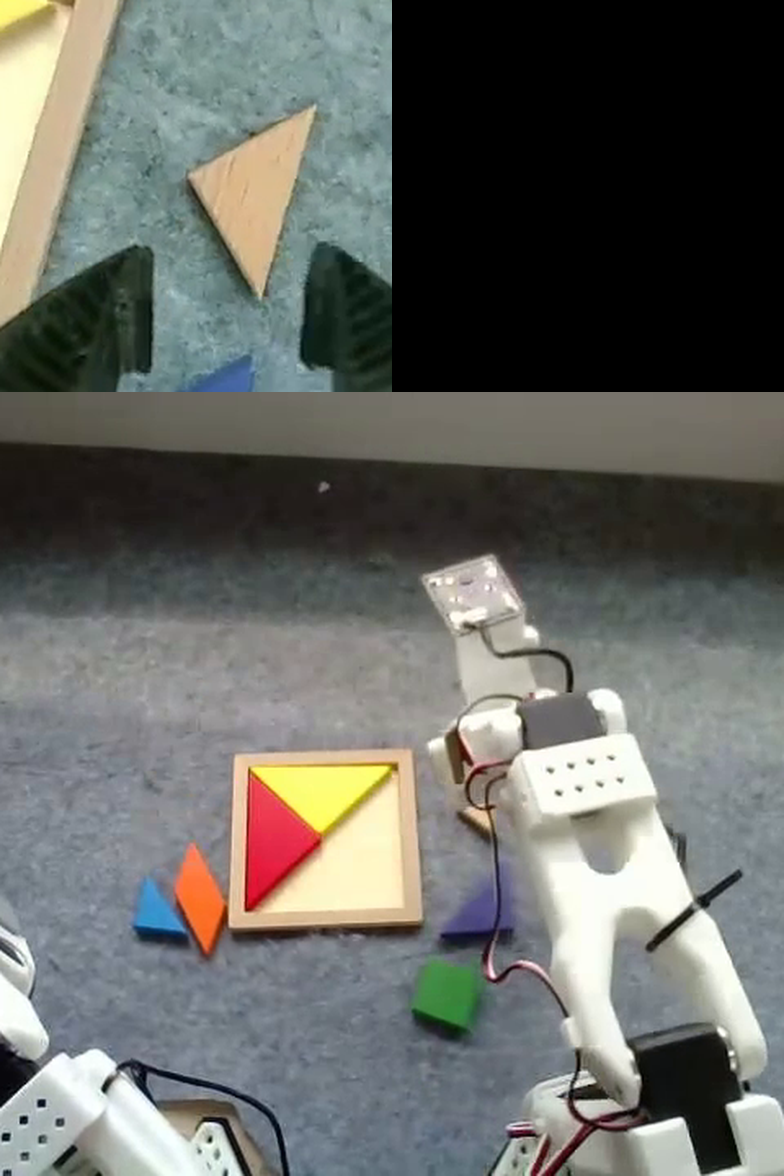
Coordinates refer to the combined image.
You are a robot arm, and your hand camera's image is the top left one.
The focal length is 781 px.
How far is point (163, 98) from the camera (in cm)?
18.7
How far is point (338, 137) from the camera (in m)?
0.19
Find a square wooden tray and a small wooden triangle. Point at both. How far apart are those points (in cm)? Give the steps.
Square wooden tray: at (85, 46), depth ≈ 17.8 cm
Small wooden triangle: at (255, 194), depth ≈ 18.0 cm
Offset across the image ≈ 5.2 cm
Depth offset = 18.0 - 17.8 = 0.2 cm
Distance = sqrt(offset across the image^2 + depth offset^2) = sqrt(5.2^2 + 0.2^2) = 5.2 cm
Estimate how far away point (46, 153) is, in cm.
18.0
